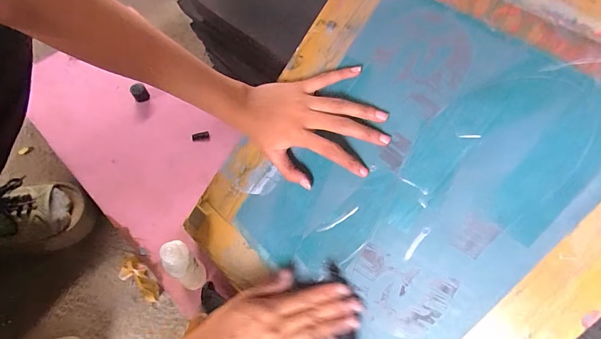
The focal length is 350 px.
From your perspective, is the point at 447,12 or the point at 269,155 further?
the point at 269,155

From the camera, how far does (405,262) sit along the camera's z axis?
1.076ft

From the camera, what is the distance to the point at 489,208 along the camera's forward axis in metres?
0.297

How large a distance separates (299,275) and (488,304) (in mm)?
179

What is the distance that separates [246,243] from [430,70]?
27.1 cm

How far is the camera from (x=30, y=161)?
0.603 meters

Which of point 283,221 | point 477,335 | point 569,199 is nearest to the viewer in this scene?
point 569,199

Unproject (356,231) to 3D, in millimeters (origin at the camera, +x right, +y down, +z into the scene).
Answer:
(56, 62, 350)

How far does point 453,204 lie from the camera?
31.0 centimetres

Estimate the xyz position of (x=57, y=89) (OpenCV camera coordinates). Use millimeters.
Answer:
(-435, -143, 625)

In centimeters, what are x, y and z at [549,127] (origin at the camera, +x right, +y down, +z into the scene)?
(19.7, -3.3, 27.6)

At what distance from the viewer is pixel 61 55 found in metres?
0.636

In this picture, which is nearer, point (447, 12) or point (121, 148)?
point (447, 12)

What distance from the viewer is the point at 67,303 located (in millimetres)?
486

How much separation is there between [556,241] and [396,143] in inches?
5.84

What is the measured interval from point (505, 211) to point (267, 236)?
0.238m

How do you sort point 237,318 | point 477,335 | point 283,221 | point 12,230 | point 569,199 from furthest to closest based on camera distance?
point 12,230, point 283,221, point 237,318, point 477,335, point 569,199

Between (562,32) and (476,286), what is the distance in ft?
0.712

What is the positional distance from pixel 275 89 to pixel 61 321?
0.428 metres

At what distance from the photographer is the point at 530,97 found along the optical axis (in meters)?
0.283

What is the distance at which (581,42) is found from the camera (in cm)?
27.2

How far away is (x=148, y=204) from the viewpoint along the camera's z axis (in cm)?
50.1

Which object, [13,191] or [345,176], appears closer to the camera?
[345,176]
